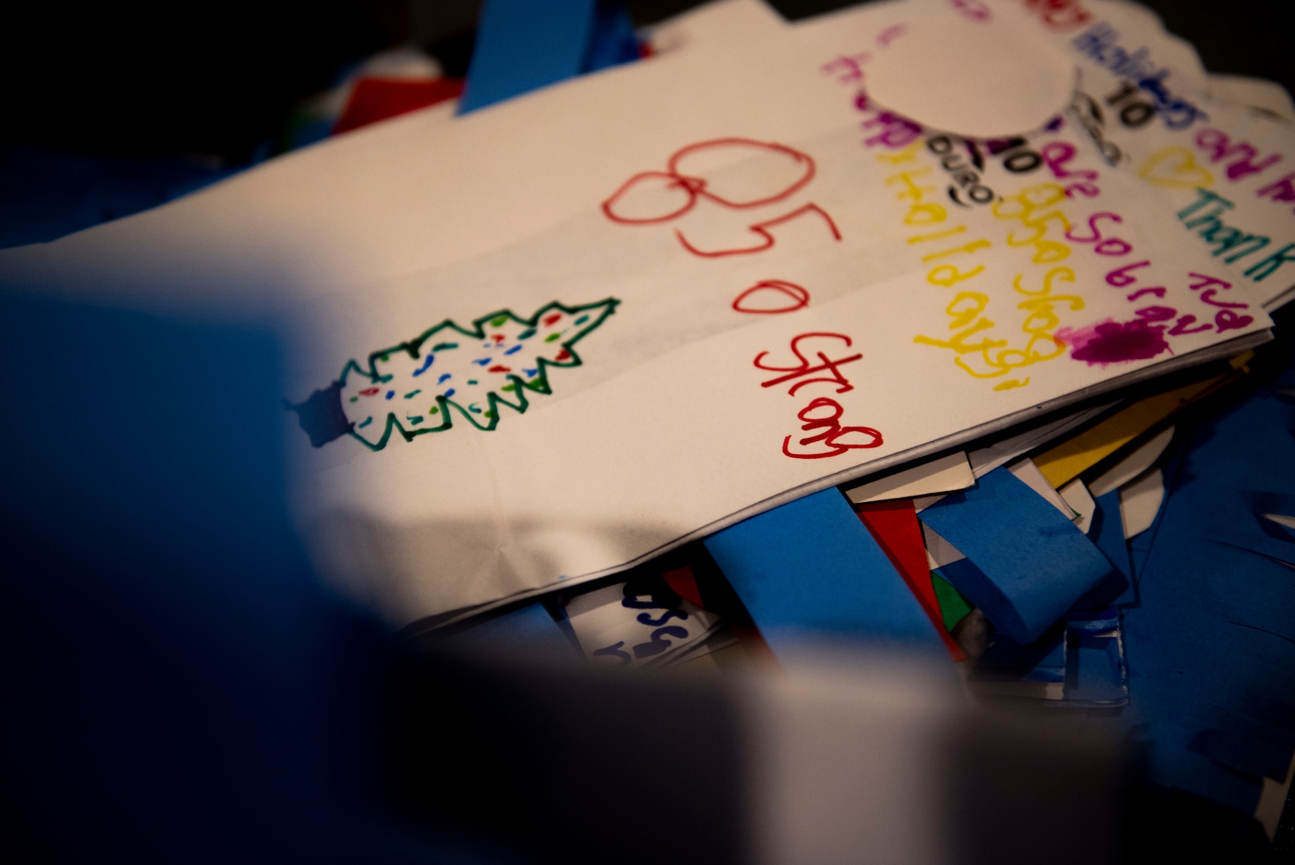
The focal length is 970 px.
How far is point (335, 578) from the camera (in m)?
0.23
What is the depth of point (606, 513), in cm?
23.5
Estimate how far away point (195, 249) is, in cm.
29.2
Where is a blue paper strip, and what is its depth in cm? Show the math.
Location: (820, 575)
Opposite edges: (716, 534), (941, 643)
Apparent size = √((941 − 716)² + (643 − 534)²) = 250 px
True size ≈ 5.9 cm
Depth = focal length × true size ÷ apparent size = 970 × 5.9 ÷ 250 = 22.9 cm
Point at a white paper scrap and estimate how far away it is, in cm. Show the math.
Location: (636, 626)
Opposite edges: (571, 623), (713, 628)
Apparent size = √((713 − 571)² + (628 − 623)²) = 142 px
True size ≈ 3.6 cm
Depth = focal length × true size ÷ apparent size = 970 × 3.6 ÷ 142 = 24.6 cm
